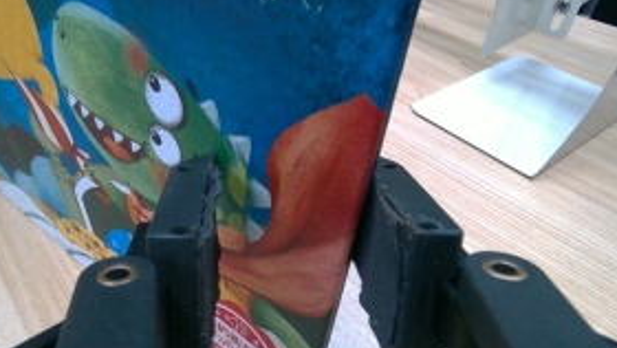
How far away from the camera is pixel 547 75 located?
36.8 centimetres

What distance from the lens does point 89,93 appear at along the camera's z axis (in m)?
0.125

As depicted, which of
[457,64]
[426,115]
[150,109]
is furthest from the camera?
[457,64]

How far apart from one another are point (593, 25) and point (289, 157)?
469 millimetres

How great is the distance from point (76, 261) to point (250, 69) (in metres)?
0.151

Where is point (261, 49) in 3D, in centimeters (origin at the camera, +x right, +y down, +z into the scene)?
(-0.8, -2.1, 7.9)

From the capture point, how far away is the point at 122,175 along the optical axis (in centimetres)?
13.9

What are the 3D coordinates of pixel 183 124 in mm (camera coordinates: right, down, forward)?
(-26, -10, 98)

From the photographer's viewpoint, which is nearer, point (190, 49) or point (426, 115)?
point (190, 49)

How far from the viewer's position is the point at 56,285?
0.182 m

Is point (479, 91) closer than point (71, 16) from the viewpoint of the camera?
No

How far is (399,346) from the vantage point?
0.263ft

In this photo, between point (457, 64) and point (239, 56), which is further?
point (457, 64)

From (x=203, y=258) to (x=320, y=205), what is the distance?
0.084 ft

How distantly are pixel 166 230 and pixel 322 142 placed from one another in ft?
0.097

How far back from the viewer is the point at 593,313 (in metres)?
0.210

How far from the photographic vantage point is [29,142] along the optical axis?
0.171m

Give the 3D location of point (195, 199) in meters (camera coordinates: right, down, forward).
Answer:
(-0.019, 0.004, 0.079)

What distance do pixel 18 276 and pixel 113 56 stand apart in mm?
128

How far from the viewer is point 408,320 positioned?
79 mm

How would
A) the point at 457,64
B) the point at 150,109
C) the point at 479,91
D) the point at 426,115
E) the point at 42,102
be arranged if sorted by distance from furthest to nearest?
the point at 457,64
the point at 479,91
the point at 426,115
the point at 42,102
the point at 150,109

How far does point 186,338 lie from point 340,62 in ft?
0.158

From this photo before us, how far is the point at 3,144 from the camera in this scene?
0.612 ft
